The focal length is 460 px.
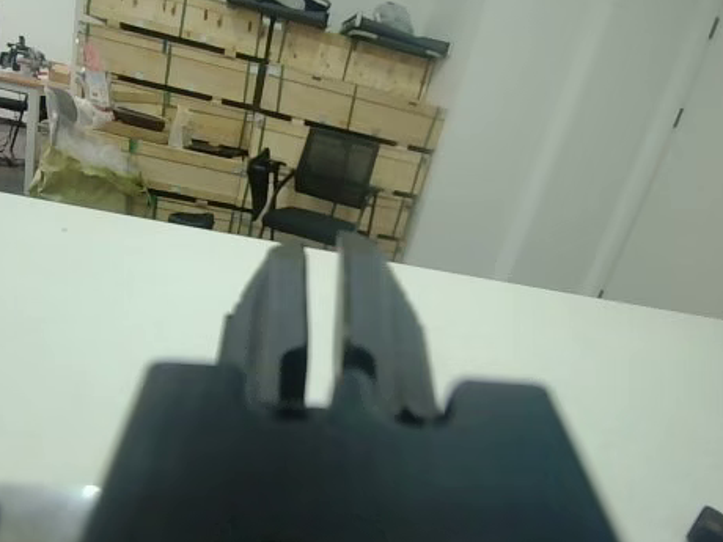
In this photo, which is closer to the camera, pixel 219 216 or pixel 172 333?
pixel 172 333

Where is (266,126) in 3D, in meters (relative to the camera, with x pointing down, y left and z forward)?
(-0.771, 0.507, 2.461)

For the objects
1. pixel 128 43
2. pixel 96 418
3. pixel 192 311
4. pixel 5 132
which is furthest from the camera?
pixel 5 132

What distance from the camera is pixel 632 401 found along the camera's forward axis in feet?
1.335

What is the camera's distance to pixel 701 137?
83.46 inches

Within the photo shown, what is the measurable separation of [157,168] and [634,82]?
7.835ft

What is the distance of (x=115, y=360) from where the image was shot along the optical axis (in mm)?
273

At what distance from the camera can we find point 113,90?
236.6 centimetres

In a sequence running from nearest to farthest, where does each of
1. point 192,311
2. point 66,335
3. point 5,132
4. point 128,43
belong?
point 66,335
point 192,311
point 128,43
point 5,132

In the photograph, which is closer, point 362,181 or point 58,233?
point 58,233

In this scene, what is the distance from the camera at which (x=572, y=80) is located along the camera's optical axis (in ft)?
7.671

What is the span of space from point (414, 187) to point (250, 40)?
3.780 ft

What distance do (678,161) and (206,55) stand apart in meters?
2.306

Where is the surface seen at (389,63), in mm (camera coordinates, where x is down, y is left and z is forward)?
(-1115, -144, 2554)

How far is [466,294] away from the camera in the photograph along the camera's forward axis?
58.1 centimetres

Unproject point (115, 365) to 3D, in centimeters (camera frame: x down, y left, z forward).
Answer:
(5.8, 15.0, 26.9)

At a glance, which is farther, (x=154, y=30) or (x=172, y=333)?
(x=154, y=30)

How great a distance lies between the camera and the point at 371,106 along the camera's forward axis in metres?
2.479

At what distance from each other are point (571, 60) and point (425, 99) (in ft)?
2.347

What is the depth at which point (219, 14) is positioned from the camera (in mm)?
2349

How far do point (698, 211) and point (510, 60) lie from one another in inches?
41.68

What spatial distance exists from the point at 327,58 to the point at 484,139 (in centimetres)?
92.2

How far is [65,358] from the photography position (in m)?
0.261
